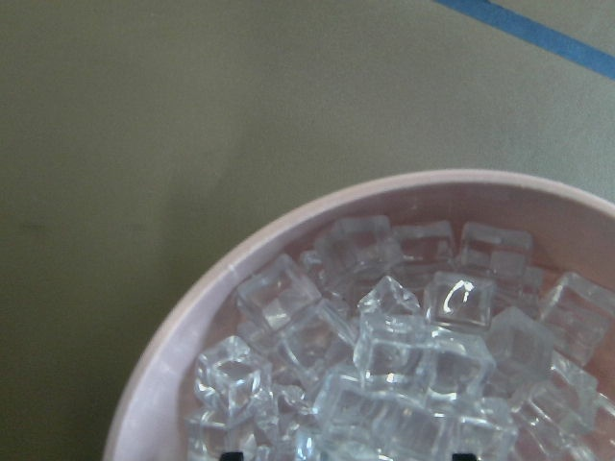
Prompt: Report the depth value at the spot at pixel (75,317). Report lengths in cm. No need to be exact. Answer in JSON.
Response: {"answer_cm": 21}

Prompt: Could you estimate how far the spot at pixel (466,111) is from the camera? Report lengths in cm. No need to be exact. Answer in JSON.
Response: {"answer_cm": 22}

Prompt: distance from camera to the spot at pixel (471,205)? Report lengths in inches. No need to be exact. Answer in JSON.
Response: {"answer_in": 6}

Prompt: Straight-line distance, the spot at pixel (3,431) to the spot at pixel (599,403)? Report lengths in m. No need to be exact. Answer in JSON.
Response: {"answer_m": 0.27}

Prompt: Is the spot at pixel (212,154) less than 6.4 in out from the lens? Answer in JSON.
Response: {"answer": false}

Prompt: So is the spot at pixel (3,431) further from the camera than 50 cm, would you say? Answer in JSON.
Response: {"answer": false}

